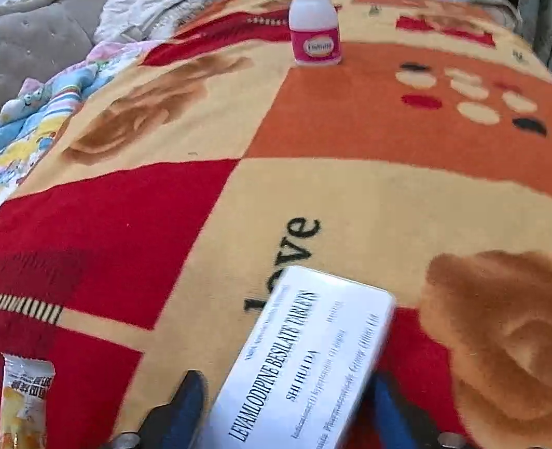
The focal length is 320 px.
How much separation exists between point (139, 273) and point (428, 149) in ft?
0.627

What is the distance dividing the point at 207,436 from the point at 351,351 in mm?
58

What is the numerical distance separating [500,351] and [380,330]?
0.060m

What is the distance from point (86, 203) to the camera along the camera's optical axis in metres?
0.225

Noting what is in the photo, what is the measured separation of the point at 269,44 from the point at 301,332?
0.376 meters

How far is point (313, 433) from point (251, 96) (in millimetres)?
261

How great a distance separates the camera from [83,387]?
0.415ft

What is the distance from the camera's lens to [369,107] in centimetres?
23.0

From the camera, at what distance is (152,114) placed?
0.294 m

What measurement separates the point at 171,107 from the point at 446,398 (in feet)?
1.033

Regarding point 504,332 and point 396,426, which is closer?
point 396,426

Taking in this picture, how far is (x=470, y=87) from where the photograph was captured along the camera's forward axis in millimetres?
245

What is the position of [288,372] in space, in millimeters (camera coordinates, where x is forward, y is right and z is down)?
(100, 4, 49)

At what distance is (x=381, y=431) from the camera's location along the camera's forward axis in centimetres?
8.6

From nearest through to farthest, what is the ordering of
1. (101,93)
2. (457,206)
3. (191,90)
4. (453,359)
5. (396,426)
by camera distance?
(396,426)
(453,359)
(457,206)
(191,90)
(101,93)

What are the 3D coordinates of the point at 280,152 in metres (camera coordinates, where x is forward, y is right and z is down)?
(0.208, 0.003, -0.048)

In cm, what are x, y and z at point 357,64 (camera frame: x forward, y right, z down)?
(29.1, 7.9, -16.7)

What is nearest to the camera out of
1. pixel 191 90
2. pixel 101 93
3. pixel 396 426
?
pixel 396 426

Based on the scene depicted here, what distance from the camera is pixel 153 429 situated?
0.231 feet

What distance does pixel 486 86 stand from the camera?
24.7 centimetres

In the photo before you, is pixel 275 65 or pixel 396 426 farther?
pixel 275 65

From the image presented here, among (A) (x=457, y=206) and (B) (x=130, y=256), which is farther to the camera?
(B) (x=130, y=256)

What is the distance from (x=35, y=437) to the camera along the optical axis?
0.263 feet
